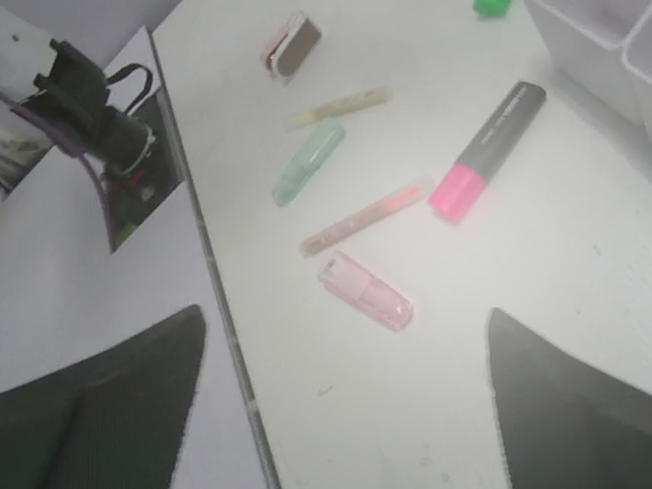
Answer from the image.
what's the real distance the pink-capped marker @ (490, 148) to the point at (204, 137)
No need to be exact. 361 millimeters
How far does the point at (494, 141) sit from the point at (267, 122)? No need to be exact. 266 millimeters
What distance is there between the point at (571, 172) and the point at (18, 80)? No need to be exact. 496 millimeters
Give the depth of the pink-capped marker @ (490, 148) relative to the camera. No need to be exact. 349 millimeters
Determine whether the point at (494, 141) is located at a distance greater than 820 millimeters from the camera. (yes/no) No
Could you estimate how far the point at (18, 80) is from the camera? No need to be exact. 533 millimeters
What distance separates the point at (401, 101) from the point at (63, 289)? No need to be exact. 471 millimeters
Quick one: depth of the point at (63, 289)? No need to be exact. 673 millimeters
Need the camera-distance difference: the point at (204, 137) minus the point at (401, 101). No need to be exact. 173 millimeters
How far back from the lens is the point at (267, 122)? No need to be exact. 550 millimeters
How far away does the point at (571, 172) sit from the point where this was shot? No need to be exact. 321 millimeters
